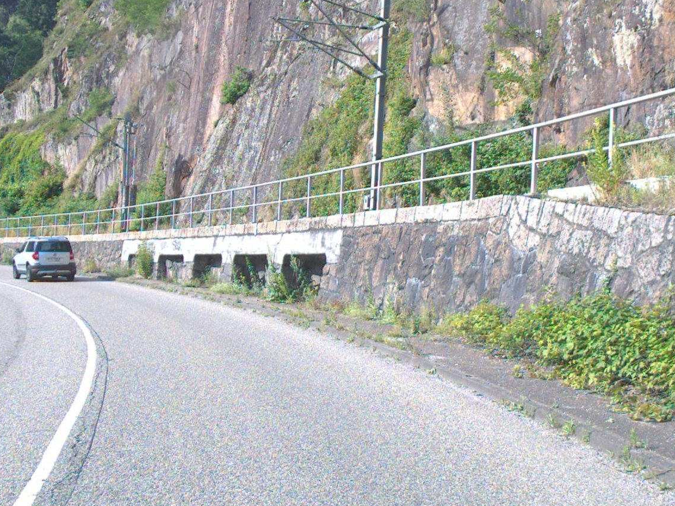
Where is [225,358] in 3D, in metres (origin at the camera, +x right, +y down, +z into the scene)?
(-1.62, 1.46, 13.95)

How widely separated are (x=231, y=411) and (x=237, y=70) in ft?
160

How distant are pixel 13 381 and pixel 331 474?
6.32 metres

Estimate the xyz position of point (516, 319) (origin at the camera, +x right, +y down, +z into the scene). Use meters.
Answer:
(2.27, 0.81, 12.29)

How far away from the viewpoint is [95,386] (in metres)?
11.2

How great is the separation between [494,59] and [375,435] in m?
24.1

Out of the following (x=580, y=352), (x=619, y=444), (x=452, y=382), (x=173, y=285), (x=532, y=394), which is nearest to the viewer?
(x=619, y=444)

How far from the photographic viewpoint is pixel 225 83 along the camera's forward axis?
57614mm

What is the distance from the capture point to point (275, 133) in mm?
48538

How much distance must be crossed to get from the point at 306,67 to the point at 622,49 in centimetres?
2684

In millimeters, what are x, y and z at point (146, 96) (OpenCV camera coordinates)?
(-13702, -10717, 68822)

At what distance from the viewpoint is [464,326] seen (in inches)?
581

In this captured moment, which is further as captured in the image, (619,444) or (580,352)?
(580,352)

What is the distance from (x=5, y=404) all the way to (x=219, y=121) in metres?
48.5

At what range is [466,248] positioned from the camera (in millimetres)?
16347

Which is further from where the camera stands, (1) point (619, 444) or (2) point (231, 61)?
(2) point (231, 61)

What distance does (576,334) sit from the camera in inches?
418

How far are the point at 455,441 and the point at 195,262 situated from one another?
2497 cm

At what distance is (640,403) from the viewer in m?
9.06

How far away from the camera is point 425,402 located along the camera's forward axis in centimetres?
1000

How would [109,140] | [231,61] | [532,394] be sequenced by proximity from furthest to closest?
[109,140] → [231,61] → [532,394]

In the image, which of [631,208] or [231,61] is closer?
[631,208]

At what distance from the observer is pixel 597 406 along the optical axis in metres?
9.11
